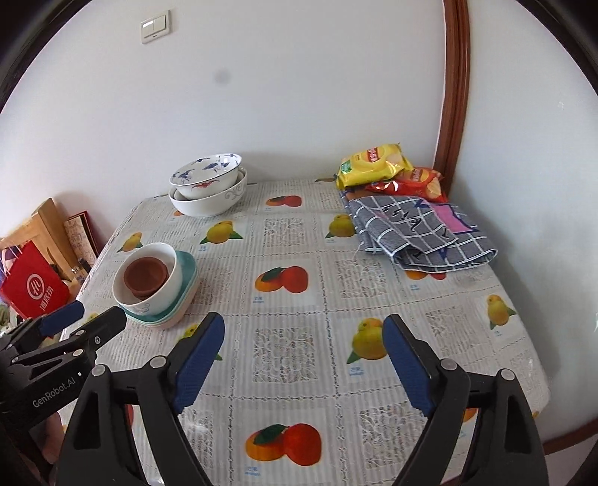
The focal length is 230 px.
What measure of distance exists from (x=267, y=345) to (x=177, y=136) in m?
0.586

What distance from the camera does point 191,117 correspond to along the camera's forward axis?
484mm

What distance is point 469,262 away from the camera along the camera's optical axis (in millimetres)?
345

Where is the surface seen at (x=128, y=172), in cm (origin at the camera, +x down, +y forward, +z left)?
(-26.3, 54.1, 55.7)

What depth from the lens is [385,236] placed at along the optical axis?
343 mm

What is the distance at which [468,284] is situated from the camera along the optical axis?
0.333 meters

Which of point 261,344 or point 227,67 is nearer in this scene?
point 261,344

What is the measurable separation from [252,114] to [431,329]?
609 millimetres

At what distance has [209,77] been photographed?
41.8 centimetres

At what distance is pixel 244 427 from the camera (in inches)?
7.87

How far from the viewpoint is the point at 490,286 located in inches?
12.75

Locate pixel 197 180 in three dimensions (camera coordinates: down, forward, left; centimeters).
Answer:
(-19.6, 53.7, 28.0)

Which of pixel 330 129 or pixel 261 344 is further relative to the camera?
pixel 330 129

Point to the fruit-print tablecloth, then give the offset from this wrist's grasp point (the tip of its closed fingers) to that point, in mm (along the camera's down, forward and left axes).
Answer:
(292, 239), offset (-65, 302, 23)

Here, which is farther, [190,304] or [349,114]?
[349,114]

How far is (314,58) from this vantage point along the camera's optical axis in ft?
1.367

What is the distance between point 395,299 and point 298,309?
0.482 feet

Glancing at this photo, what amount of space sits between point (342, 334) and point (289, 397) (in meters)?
0.110
